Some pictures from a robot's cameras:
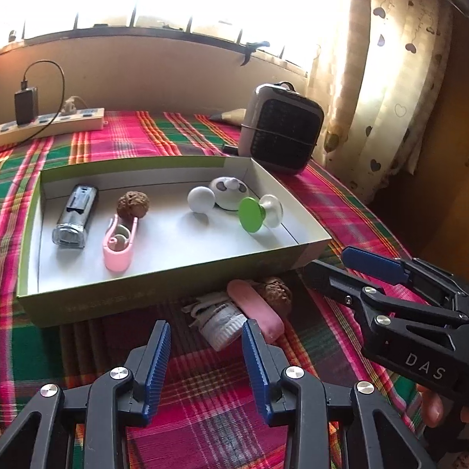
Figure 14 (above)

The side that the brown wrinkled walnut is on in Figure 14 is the left.
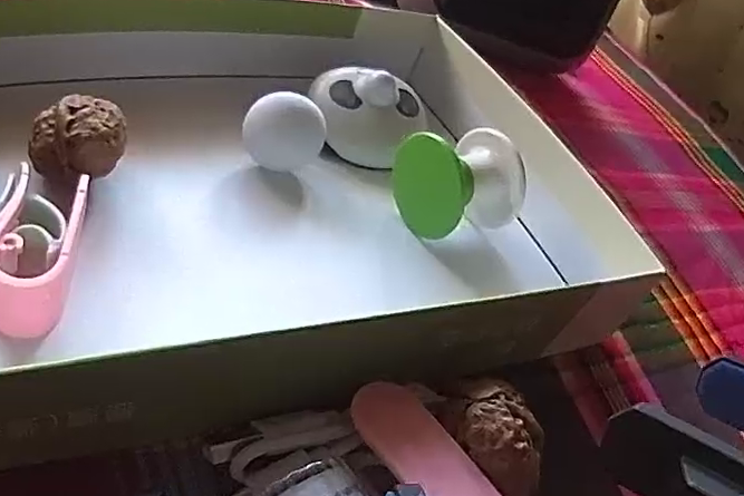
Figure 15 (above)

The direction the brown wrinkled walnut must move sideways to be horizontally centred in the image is right.
